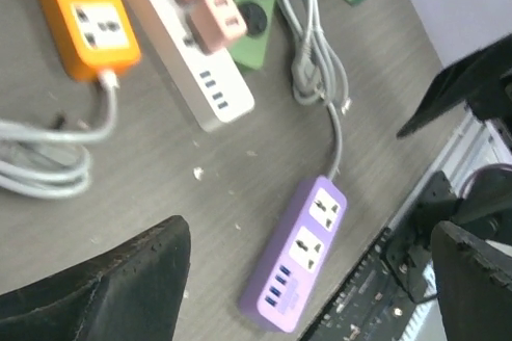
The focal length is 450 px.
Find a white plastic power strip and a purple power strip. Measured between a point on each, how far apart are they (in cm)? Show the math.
White plastic power strip: pixel (207, 77), depth ≈ 39.9 cm
Purple power strip: pixel (274, 299), depth ≈ 40.0 cm
Gap across the image ≈ 20.7 cm
Depth gap = 40.0 - 39.9 = 0.1 cm
Distance = √(gap across the image² + depth gap²) = √(20.7² + 0.1²) = 20.7 cm
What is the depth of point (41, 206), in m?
0.318
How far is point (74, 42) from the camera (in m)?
0.327
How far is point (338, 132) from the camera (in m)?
0.542
